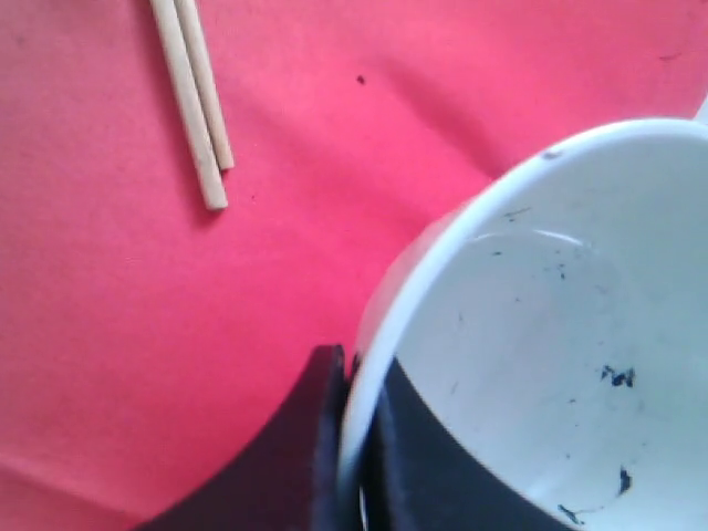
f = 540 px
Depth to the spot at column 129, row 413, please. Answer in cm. about 17.7 cm
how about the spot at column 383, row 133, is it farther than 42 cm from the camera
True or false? false
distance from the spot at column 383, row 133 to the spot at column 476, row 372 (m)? about 0.093 m
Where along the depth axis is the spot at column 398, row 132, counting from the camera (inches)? about 8.1 in
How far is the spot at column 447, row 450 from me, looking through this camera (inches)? about 3.0 in
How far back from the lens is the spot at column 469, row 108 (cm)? about 21.7 cm
